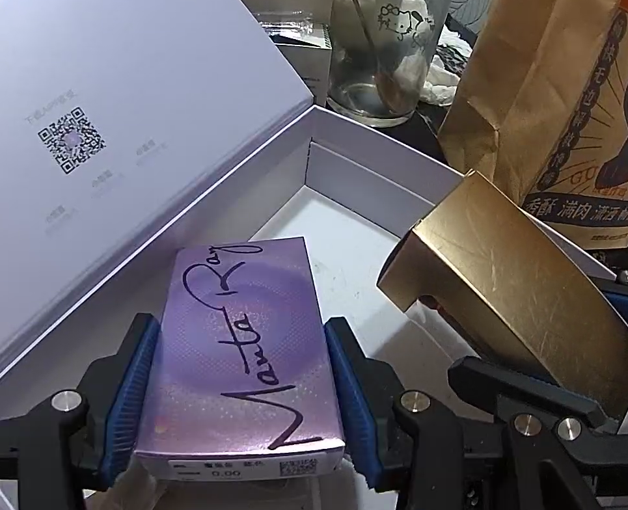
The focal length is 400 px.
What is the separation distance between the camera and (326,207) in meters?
0.222

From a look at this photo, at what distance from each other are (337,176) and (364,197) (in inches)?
0.73

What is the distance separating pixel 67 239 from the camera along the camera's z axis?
11.2 cm

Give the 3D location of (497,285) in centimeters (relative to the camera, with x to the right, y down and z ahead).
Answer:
(5.6, 1.0, 11.1)

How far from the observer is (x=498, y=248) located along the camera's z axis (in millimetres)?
118

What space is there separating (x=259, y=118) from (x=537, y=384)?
0.147 metres

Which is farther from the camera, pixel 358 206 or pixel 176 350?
pixel 358 206

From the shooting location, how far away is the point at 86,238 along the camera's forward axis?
0.383 feet

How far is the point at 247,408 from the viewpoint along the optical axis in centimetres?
9.5

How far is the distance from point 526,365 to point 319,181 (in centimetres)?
14.9

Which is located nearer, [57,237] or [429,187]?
[57,237]

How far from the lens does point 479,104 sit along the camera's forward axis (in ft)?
0.682

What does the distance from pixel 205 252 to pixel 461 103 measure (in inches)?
7.11

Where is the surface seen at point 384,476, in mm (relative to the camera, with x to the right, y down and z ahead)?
(16, 44, 71)

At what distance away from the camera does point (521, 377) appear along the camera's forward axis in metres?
0.105

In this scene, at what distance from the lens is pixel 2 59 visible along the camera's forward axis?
9.6cm

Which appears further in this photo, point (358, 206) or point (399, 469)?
point (358, 206)

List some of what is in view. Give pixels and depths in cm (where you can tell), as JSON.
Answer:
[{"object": "purple box", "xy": [245, 354], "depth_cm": 10.8}, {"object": "bag", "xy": [583, 40]}]
